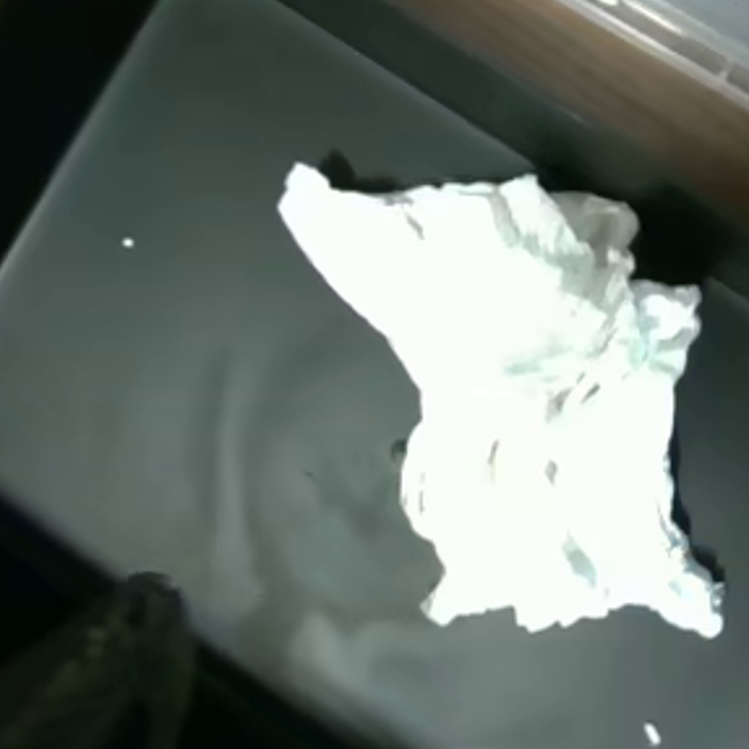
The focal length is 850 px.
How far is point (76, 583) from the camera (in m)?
0.24
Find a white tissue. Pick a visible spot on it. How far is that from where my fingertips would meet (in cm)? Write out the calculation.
Where the fingertips would meet: at (470, 618), depth ≈ 9.5 cm
White tissue: at (481, 267), depth ≈ 20.5 cm
Forward = object depth - fingertip depth = 20.5 - 9.5 = 11.0 cm
Right of the fingertips ≈ 0.1 cm
Down from the fingertips ≈ -4.6 cm
Straight-line distance = √(forward² + right² + down²) = √(11.0² + 0.1² + (-4.6)²) = 11.9 cm
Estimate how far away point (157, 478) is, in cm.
23.3
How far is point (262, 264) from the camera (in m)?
0.23
